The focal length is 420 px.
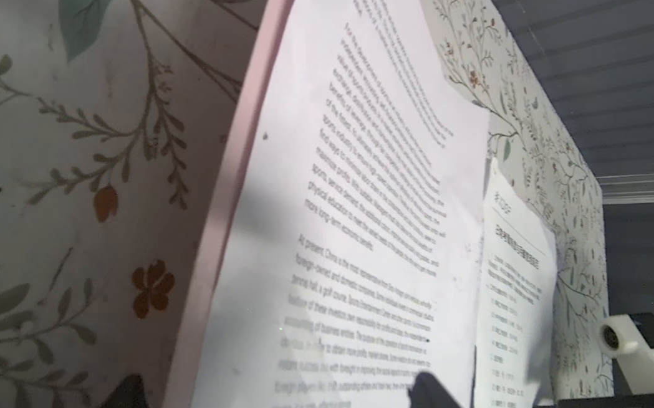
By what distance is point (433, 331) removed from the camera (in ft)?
0.86

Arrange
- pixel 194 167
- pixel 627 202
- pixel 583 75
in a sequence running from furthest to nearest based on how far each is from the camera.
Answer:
pixel 627 202
pixel 583 75
pixel 194 167

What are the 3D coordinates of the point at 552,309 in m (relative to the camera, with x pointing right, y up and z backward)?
(0.246, -0.106, -0.512)

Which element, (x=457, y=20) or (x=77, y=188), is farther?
(x=457, y=20)

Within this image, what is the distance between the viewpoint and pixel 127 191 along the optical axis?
0.13m

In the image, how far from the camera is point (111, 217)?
0.13m

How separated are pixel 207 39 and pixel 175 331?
0.339ft

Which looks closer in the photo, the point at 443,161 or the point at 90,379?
the point at 90,379

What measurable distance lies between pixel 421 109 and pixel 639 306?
77.5 cm

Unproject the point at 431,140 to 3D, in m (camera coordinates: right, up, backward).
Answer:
(0.062, 0.037, -0.262)

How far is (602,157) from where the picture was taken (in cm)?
81.1

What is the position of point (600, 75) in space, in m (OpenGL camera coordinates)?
(0.363, 0.164, -0.597)

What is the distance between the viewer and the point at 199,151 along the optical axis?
15.4 centimetres

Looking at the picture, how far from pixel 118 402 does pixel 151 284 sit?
0.06m

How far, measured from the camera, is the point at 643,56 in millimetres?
552

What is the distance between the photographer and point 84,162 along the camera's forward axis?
121 mm

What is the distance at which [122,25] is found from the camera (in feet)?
0.43

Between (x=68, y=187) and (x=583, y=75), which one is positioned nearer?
(x=68, y=187)

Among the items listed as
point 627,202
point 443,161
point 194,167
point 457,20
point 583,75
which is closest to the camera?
point 194,167

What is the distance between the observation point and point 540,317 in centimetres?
47.1

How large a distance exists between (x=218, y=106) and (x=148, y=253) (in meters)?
0.06

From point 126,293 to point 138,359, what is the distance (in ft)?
0.07

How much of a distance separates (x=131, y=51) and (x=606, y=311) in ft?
2.76
